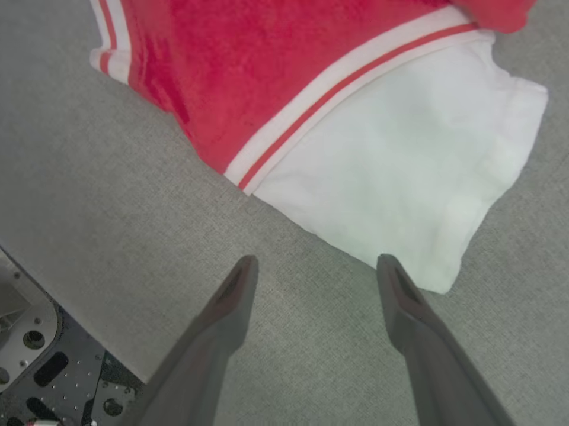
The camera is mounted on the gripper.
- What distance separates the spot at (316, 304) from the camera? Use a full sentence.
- The spot at (316, 304) sits 17.7 centimetres from the camera.
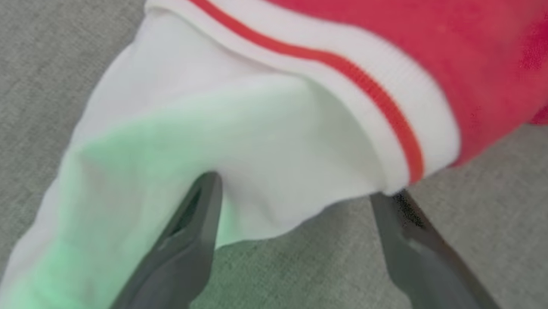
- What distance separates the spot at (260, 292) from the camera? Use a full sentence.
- The spot at (260, 292) sits 13.8 centimetres from the camera.
